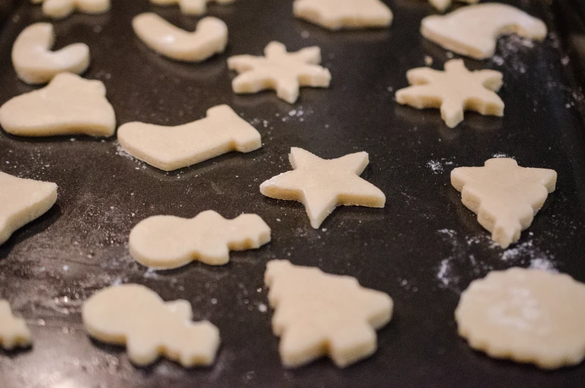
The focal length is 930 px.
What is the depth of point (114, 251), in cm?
46.6
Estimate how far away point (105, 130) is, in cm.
52.8
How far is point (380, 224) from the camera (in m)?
0.48
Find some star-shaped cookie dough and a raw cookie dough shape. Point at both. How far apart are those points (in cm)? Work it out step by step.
Star-shaped cookie dough: pixel (324, 184), depth: about 48.6 cm
Raw cookie dough shape: pixel (189, 139), depth: about 51.5 cm
Gap across the image: about 7.8 cm
Depth gap = 51.5 - 48.6 = 2.9 cm
Distance = sqrt(gap across the image^2 + depth gap^2) = sqrt(7.8^2 + 2.9^2) = 8.3 cm
